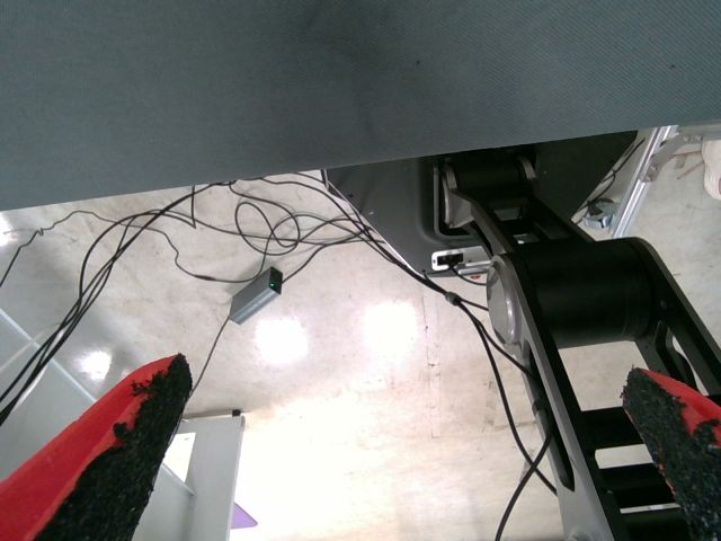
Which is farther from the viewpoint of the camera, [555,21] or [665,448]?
[555,21]

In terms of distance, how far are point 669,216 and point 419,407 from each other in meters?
1.233

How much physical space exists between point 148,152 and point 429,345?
1.574 m

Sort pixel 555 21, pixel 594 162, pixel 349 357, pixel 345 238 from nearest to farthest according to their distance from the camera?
pixel 555 21 → pixel 594 162 → pixel 345 238 → pixel 349 357

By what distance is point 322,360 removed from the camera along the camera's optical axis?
1.713 m

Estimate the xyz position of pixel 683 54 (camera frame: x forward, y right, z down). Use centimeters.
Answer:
(17.5, 12.7, -8.9)

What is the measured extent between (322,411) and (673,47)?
77.32 inches

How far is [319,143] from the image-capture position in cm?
18.6

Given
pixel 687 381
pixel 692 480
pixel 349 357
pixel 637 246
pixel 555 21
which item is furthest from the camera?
pixel 349 357

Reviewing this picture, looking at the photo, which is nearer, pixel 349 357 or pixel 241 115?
pixel 241 115

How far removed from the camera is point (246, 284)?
142.9 cm

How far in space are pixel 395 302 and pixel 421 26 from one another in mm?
1374

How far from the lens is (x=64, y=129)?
0.570ft

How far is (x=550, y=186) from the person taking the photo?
2.912 ft

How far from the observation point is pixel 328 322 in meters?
1.569

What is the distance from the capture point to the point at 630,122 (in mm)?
192

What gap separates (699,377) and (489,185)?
481mm

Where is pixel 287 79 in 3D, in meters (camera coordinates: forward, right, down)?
(0.167, -0.031, -0.075)

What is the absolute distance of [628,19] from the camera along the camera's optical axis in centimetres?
16.4

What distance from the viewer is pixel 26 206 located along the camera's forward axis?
0.195 metres

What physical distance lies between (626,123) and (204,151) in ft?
0.607

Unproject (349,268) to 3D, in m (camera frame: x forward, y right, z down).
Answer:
(1.402, -0.058, -0.020)

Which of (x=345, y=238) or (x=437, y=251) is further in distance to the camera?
(x=345, y=238)
